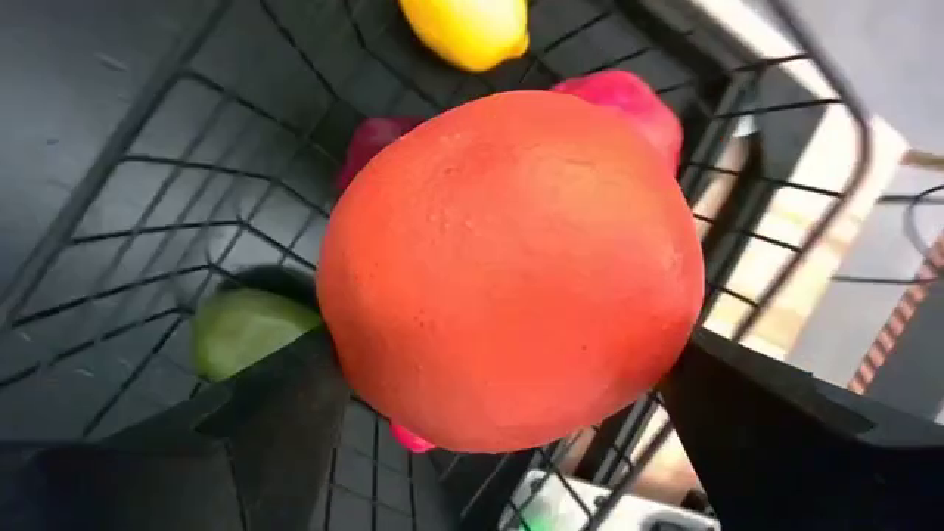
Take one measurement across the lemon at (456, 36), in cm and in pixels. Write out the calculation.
Real size ≈ 5.6 cm
Endpoints: (416, 36), (528, 36)
Size in the image = 528 − 416 = 112 px
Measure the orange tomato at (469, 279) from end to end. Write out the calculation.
Real size ≈ 6.9 cm
Endpoints: (322, 311), (694, 232)
Size in the image = √((694 − 322)² + (311 − 232)²) = 380 px
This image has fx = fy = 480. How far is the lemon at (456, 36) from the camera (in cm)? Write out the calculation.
Distance = focal length × real size ÷ size in the image = 480 × 5.6 ÷ 112 = 24.0 cm
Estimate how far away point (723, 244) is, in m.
0.325
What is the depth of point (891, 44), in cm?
125.7
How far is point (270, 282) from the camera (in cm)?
27.0
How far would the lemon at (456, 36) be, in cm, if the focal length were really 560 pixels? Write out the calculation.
Distance = focal length × real size ÷ size in the image = 560 × 5.6 ÷ 112 = 28.0 cm
